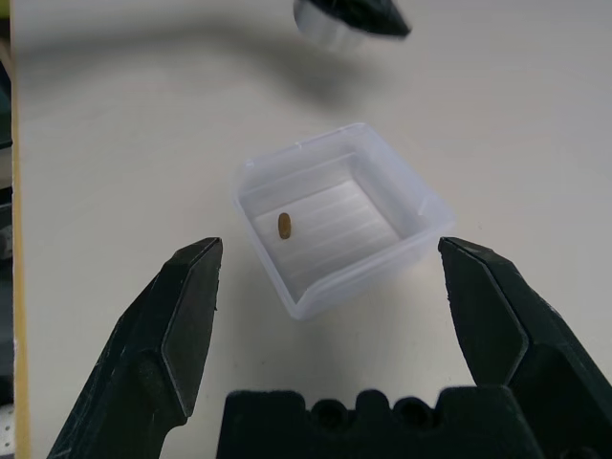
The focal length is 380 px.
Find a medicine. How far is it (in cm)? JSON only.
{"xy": [285, 225], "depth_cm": 25.9}
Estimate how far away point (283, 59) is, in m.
0.424
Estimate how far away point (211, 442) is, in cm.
19.2
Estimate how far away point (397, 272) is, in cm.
25.0
